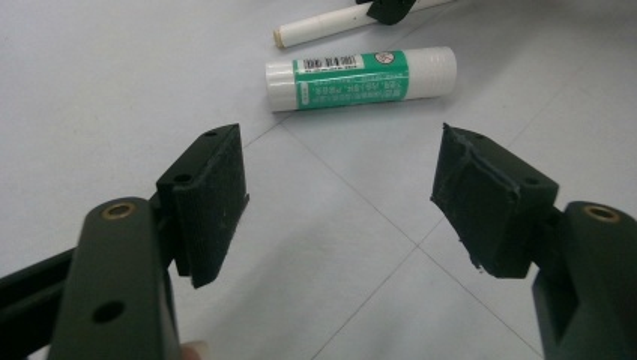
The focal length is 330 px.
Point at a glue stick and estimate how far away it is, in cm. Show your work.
Location: (317, 83)
Edges: (268, 87), (455, 70)
Size in the image = √((455 - 268)² + (87 - 70)²) = 188 px
Actual size ≈ 9.4 cm
Depth = focal length × actual size / size in the image = 330 × 9.4 / 188 = 16.5 cm
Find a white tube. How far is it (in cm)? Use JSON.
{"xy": [337, 21], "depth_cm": 20.5}
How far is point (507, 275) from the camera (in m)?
0.081
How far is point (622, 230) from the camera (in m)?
0.066
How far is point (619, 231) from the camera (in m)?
0.065
